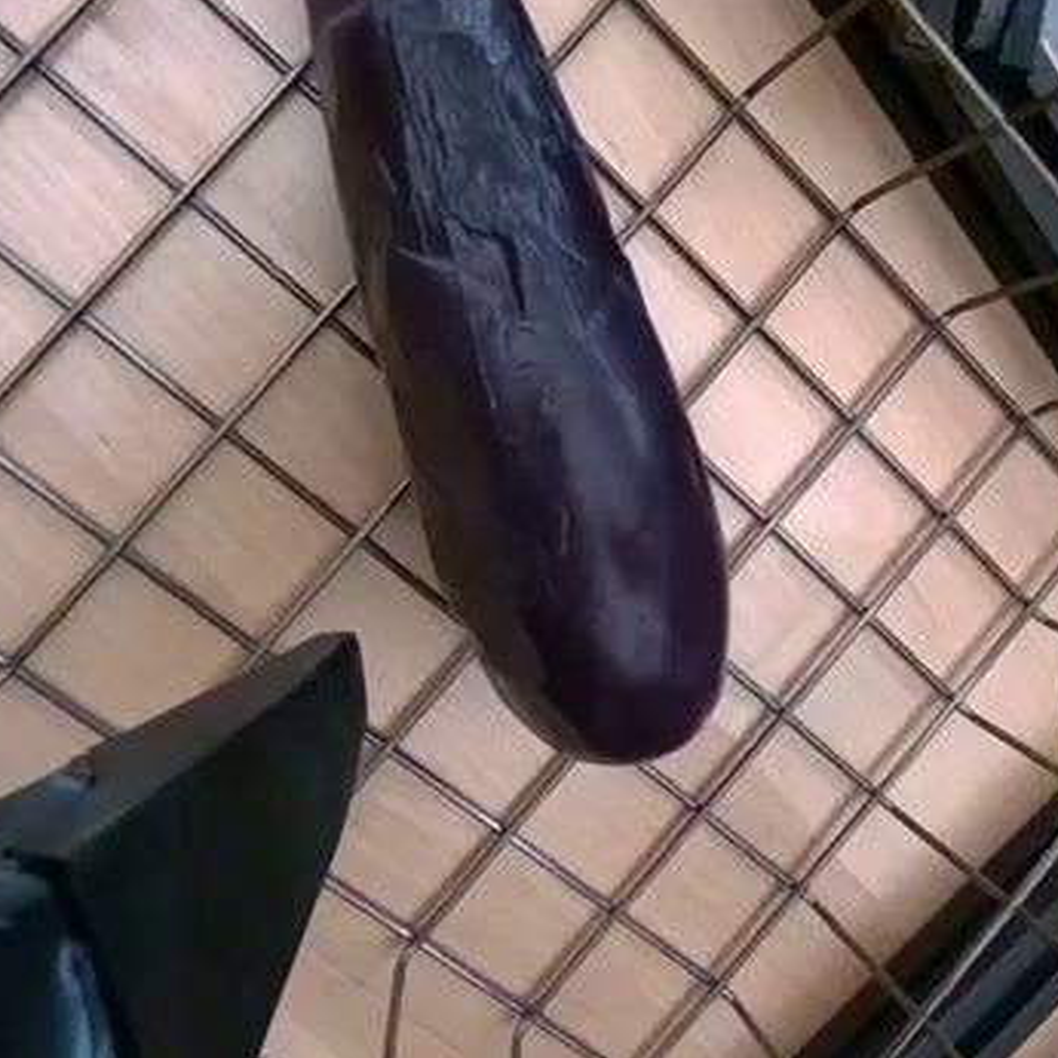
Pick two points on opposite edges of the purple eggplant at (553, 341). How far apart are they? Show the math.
True size ≈ 4.0 cm
Edges: (386, 388), (649, 315)
Apparent size = √((649 - 386)² + (388 - 315)²) = 273 px
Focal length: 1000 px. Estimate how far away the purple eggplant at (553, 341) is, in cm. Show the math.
Depth = focal length · true size / apparent size = 1000 · 4.0 / 273 = 14.7 cm
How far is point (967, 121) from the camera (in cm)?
17.3
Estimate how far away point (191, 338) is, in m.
0.16
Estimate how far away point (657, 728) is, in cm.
15.0
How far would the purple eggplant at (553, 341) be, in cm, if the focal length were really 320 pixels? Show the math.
Depth = focal length · true size / apparent size = 320 · 4.0 / 273 = 4.7 cm
